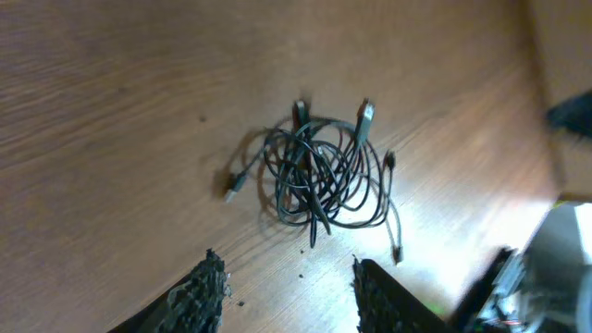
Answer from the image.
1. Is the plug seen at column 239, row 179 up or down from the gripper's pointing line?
down
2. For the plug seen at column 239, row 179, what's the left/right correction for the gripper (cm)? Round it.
5 left
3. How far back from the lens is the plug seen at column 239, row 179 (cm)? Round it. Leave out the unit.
29
